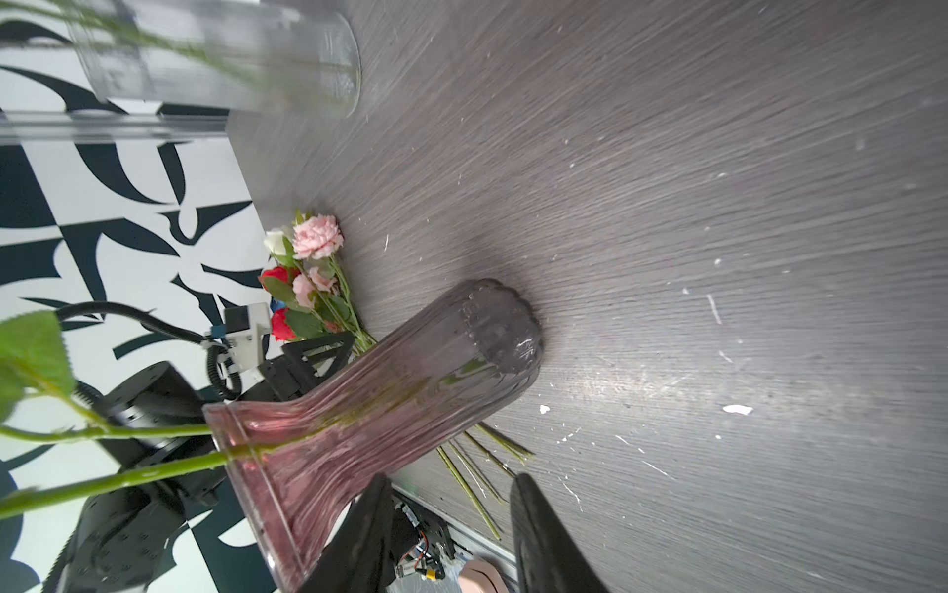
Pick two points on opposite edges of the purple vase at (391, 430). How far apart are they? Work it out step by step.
Real size ≈ 19.9 cm
Edges: (241, 503), (540, 359)
Size in the image = √((540 − 241)² + (503 − 359)²) = 332 px
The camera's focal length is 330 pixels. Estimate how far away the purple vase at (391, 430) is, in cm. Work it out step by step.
Depth = focal length × real size / size in the image = 330 × 19.9 / 332 = 19.8 cm
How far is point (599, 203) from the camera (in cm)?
20.9
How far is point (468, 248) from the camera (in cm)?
30.1
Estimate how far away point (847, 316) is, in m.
0.149
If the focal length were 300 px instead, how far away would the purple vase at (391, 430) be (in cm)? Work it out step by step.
Depth = focal length × real size / size in the image = 300 × 19.9 / 332 = 18.0 cm
